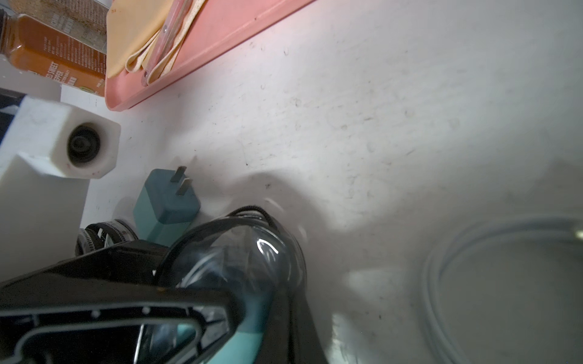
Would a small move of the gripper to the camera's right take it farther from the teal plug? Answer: yes
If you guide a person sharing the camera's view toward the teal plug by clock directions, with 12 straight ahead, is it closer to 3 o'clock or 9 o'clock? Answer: 9 o'clock
